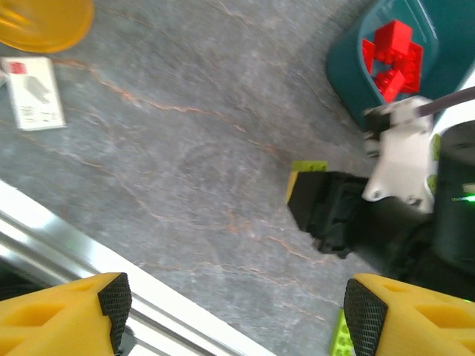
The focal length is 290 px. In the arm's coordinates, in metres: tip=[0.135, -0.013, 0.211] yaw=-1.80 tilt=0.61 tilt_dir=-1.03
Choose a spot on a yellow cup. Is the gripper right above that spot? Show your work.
Yellow cup: pixel (44, 22)
Spot straight below the gripper: (143, 208)
Gap right in the picture ≈ -0.070 m
Gap up in the picture ≈ 0.140 m
Picture right, in the arm's axes = (cos(yaw), sin(yaw)) = (cos(-1.80), sin(-1.80)) = (-0.227, -0.974)
Picture up, in the arm's axes = (-sin(yaw), cos(yaw)) = (0.974, -0.227)
Move = gap right × picture right + gap up × picture up = -0.070 × (-0.227, -0.974) + 0.140 × (0.974, -0.227) = (0.152, 0.036) m
New position = tip + move = (0.135, -0.013) + (0.152, 0.036) = (0.287, 0.023) m
Distance to move = √(0.152² + 0.036²) = 0.156 m
Lined up (within 0.02 m)? 0.156 ≥ 0.02, so no
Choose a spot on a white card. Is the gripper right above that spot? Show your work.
White card: pixel (33, 93)
Spot straight below the gripper: (143, 208)
Gap right in the picture ≈ -0.083 m
Gap up in the picture ≈ 0.100 m
Picture right, in the arm's axes = (cos(yaw), sin(yaw)) = (cos(-1.80), sin(-1.80)) = (-0.227, -0.974)
Picture up, in the arm's axes = (-sin(yaw), cos(yaw)) = (0.974, -0.227)
Move = gap right × picture right + gap up × picture up = -0.083 × (-0.227, -0.974) + 0.100 × (0.974, -0.227) = (0.116, 0.058) m
New position = tip + move = (0.135, -0.013) + (0.116, 0.058) = (0.251, 0.045) m
Distance to move = √(0.116² + 0.058²) = 0.130 m
Lined up (within 0.02 m)? 0.130 ≥ 0.02, so no
